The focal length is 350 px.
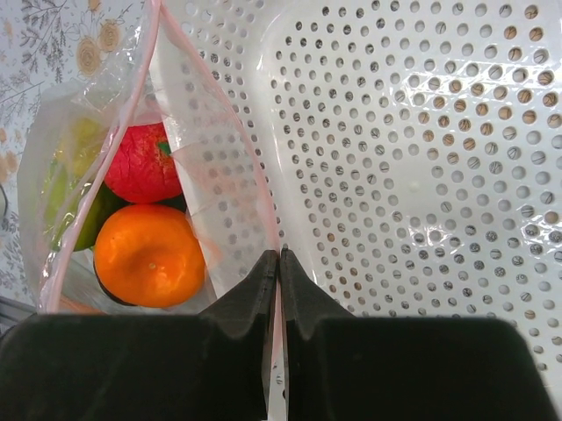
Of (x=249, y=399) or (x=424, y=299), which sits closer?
(x=249, y=399)

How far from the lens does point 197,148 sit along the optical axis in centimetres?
22.0

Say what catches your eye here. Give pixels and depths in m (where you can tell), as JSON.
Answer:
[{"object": "white perforated plastic basket", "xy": [421, 175], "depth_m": 0.227}, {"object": "clear crinkly zip-top bag", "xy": [206, 202]}]

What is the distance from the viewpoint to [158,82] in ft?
0.68

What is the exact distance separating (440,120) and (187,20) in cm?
17.1

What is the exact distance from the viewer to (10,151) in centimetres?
48.7

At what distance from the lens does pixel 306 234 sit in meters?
0.28

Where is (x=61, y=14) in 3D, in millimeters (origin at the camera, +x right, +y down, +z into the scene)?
(-239, -218, 371)

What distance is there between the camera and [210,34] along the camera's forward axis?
0.754 ft

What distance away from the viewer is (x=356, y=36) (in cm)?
22.7

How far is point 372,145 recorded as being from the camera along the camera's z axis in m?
0.24

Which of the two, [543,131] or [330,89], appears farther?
[330,89]

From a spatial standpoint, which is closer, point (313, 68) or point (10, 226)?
point (313, 68)

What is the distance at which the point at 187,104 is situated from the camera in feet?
0.71

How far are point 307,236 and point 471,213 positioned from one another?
0.386ft

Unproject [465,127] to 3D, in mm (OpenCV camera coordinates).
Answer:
(115, -54, 212)

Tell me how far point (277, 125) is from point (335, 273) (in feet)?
0.41

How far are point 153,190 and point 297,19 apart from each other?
16.0cm
